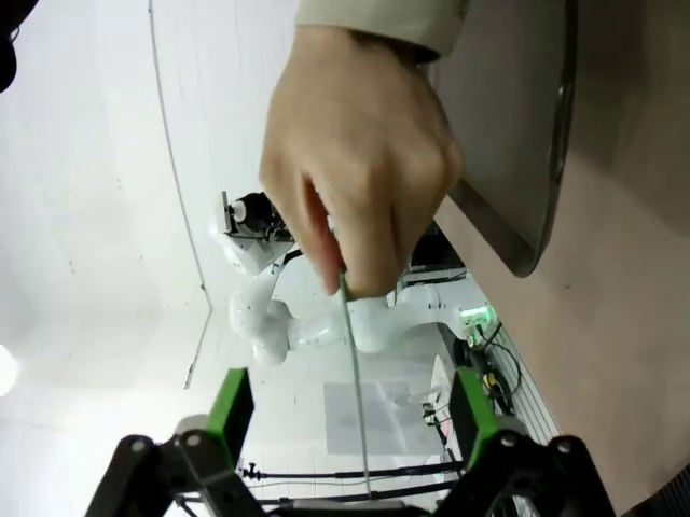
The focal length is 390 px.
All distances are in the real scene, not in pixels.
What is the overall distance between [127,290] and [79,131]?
5.485 feet

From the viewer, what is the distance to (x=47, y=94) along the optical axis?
2312mm

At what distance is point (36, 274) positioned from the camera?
3.23 meters

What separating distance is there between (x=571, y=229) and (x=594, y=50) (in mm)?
231

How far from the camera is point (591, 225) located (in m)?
0.40

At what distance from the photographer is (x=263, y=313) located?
1.05m

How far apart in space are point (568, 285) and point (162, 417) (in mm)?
3031

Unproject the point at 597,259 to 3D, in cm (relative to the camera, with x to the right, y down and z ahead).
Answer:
(29.9, -1.2, 38.8)

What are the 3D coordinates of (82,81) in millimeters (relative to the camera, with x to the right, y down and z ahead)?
(-2134, -1530, 2335)

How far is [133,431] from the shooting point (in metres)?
2.50

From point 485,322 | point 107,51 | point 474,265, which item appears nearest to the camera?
point 474,265

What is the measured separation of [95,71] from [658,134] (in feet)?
11.15

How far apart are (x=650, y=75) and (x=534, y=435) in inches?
31.50

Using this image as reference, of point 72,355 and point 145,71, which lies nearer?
point 145,71

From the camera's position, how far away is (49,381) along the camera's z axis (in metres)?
2.79

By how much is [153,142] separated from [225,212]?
2.65 meters

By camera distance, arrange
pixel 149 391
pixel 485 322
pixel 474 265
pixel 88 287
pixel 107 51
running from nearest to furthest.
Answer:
pixel 474 265, pixel 485 322, pixel 107 51, pixel 149 391, pixel 88 287

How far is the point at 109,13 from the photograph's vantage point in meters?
2.08

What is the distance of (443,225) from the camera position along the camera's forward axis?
0.98 metres

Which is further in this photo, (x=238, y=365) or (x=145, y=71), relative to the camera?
(x=238, y=365)

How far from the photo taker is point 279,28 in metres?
2.44

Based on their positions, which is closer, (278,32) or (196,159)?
(278,32)

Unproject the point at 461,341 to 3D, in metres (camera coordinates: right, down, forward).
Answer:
(0.380, 0.236, 1.202)
